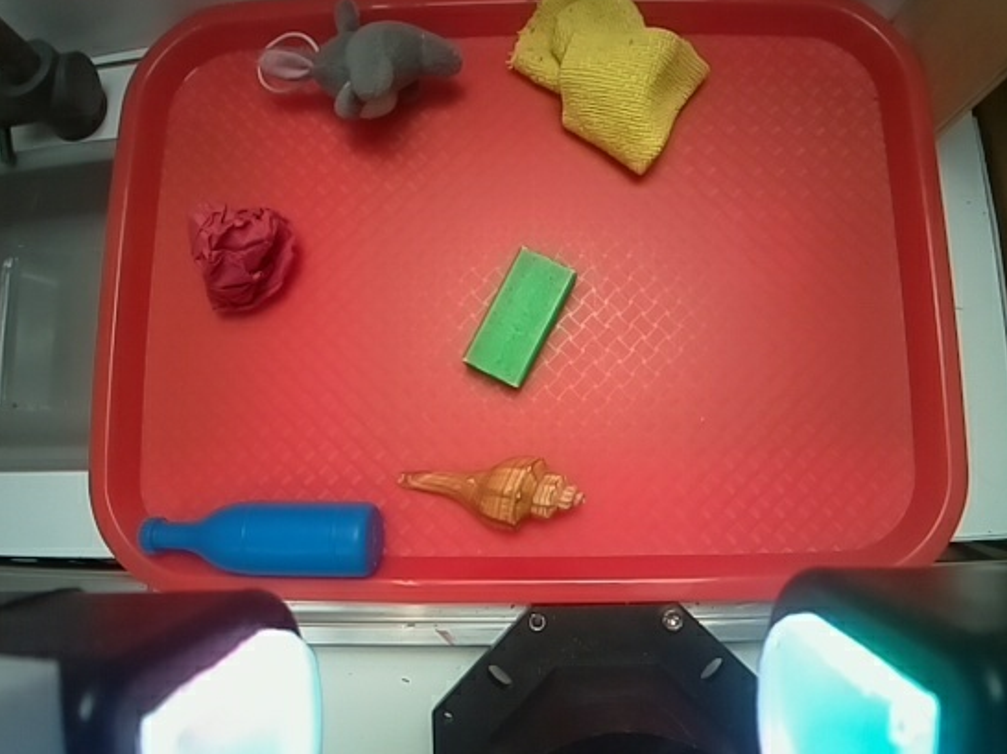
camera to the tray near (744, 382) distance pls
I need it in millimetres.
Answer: 290
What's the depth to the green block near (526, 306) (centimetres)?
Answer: 28.1
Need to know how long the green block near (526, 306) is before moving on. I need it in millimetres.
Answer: 60
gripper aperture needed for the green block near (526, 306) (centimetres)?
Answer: 2.9
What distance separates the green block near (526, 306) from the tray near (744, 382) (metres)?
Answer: 0.110
